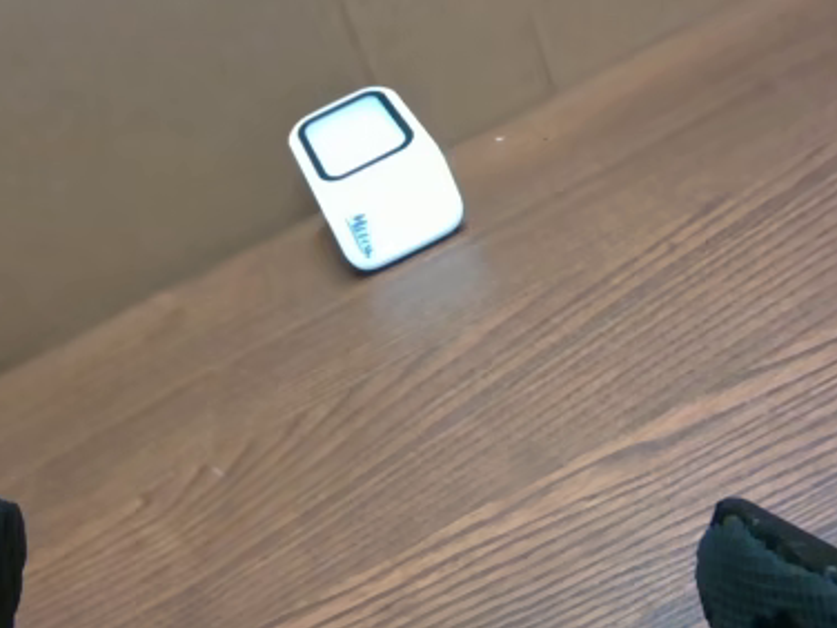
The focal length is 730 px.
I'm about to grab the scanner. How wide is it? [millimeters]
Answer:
roughly 92 mm
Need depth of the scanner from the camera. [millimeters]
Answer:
roughly 485 mm
